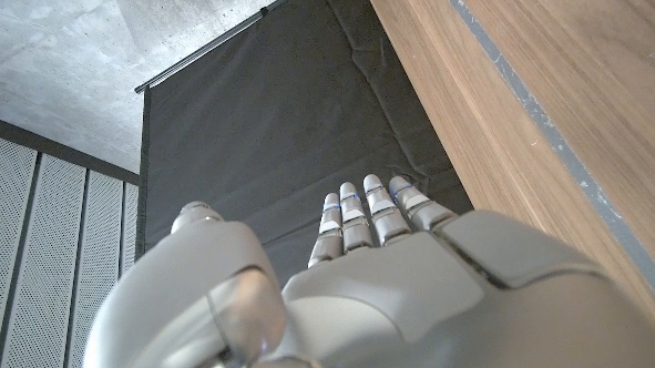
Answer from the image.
**How far away from the viewer does the spot at 406,111 sit, in millimeters? Answer in JSON.**
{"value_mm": 607}

**is the spot at 111,134 behind the spot at 476,7 depth-wise
Answer in JSON.**
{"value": true}

**I'd like the distance from the camera to the spot at 304,58. (Unit: millimeters) Answer in JSON.**
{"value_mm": 772}

